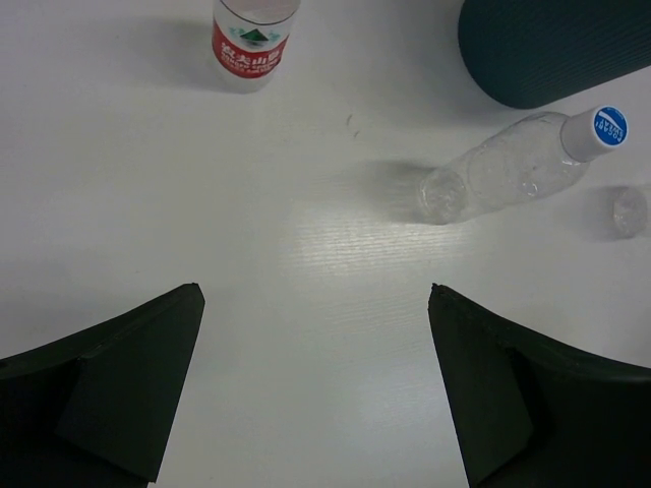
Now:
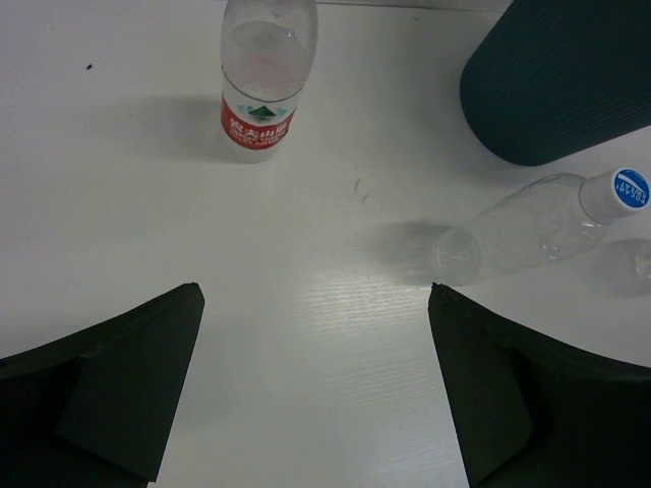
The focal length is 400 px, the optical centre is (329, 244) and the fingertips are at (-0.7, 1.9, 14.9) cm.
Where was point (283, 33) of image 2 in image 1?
out of view
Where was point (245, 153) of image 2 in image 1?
[237, 81]
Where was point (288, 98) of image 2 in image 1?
[281, 21]
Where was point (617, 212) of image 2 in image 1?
[595, 150]
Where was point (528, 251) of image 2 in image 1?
[509, 189]
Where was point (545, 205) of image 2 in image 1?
[528, 144]
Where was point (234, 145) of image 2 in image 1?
[225, 73]
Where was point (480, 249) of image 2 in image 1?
[465, 188]
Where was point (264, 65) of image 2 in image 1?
out of view
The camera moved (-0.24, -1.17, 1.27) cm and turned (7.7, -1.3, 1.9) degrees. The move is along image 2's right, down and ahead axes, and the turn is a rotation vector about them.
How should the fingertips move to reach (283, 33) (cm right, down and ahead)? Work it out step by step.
In image 1: out of view, so can't triangulate
Estimated depth ≈ 24.1 cm
Right of the camera = (x − centre x) × depth ÷ focal length = (283 − 329) × 24.1 ÷ 400 = -2.8 cm
Down from the camera = (y − centre y) × depth ÷ focal length = (33 − 244) × 24.1 ÷ 400 = -12.7 cm
From the fingertips = (right, down, depth) − fingertips = (-2.8, -12.7, 24.1) − (-0.7, 1.9, 14.9) = (-2.1, -14.6, 9.2) cm
Between the fingers? no
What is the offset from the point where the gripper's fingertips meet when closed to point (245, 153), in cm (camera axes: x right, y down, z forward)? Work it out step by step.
In image 1: (237, 81)
Lens distortion: small
With the camera's turn undone = (237, 81) rotated by (-7.7, 1.3, -1.9) degrees = (246, 144)
Shift in y = 144 − 153 = -9 px, too small to triangulate
Estimated depth ≈ 37.4 cm
Right of the camera = (x − centre x) × depth ÷ focal length = (245 − 329) × 37.4 ÷ 400 = -7.9 cm
Down from the camera = (y − centre y) × depth ÷ focal length = (153 − 244) × 37.4 ÷ 400 = -8.5 cm
From the fingertips = (right, down, depth) − fingertips = (-7.9, -8.5, 37.4) − (-0.7, 1.9, 14.9) = (-7.2, -10.4, 22.5) cm
Between the fingers? no
